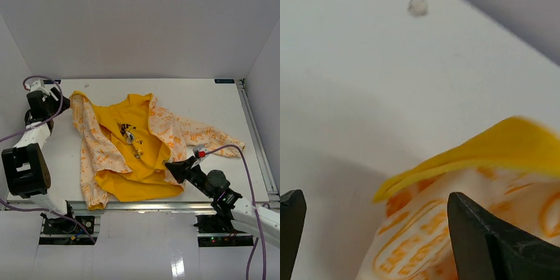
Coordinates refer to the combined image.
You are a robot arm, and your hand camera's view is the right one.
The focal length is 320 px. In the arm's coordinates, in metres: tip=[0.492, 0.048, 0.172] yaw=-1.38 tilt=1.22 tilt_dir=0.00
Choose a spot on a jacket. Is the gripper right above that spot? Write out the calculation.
Jacket: at (411, 245)
Going straight down, the gripper lands at: (304, 223)
Error right in the picture ~ 0.042 m
Error up in the picture ~ -0.019 m
Picture right, in the arm's axes = (cos(yaw), sin(yaw)) = (cos(-1.38), sin(-1.38)) = (0.190, -0.982)
Picture up, in the arm's axes = (-sin(yaw), cos(yaw)) = (0.982, 0.190)
Move = error right * picture right + error up * picture up = 0.042 * (0.190, -0.982) + (-0.019) * (0.982, 0.190) = (-0.011, -0.045) m
New position = tip + move = (0.492, 0.048) + (-0.011, -0.045) = (0.481, 0.003) m
Distance to move = sqrt((-0.011)**2 + (-0.045)**2) = 0.046 m
Lined up (within 0.02 m)? 0.046 >= 0.02, so no
